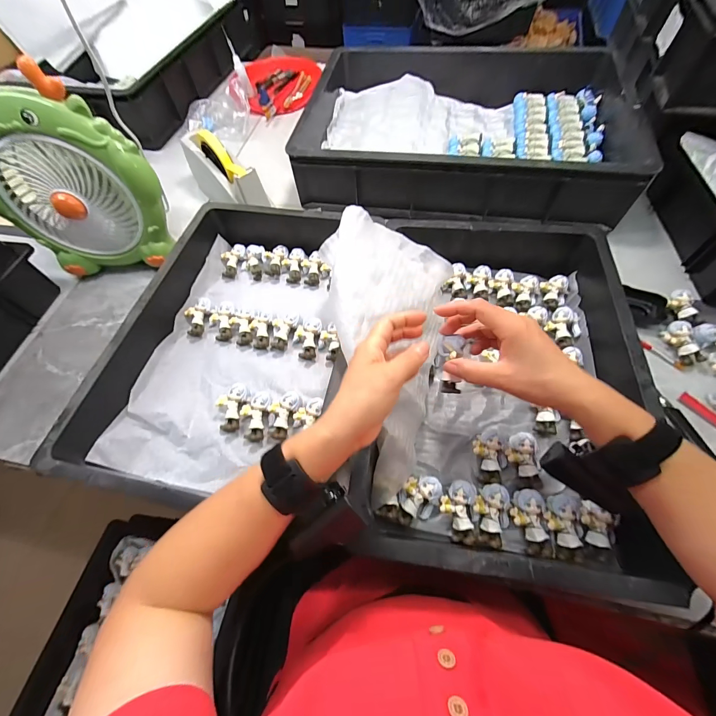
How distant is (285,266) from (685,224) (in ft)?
2.055

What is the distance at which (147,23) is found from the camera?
884 mm

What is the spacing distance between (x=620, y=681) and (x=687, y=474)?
0.155m

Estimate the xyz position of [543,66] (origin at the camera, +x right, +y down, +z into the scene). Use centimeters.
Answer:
(36.7, -57.7, 64.2)

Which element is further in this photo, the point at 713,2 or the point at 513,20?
the point at 513,20

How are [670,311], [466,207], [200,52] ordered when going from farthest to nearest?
[200,52], [466,207], [670,311]

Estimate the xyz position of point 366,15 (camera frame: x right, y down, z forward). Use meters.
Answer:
(0.039, -1.643, 1.557)

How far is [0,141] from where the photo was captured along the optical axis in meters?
0.415

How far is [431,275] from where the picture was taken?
0.450 m

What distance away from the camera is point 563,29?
147.6cm

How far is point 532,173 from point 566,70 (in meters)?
0.345

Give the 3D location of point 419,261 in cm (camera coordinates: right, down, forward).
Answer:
(8.6, -13.5, 45.1)

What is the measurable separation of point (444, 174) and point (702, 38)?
1.186 feet

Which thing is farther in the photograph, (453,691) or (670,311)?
(670,311)

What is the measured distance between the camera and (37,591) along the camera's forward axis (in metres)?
1.467

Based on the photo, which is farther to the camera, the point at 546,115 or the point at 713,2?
the point at 546,115

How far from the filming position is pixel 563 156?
587 mm

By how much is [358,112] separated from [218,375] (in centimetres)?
65.7

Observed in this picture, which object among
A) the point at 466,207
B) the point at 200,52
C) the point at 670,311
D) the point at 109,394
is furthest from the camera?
the point at 200,52

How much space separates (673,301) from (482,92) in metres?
0.577

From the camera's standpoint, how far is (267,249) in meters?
0.554

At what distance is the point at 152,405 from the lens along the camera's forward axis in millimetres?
439

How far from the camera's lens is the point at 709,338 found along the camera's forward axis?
1.427 feet
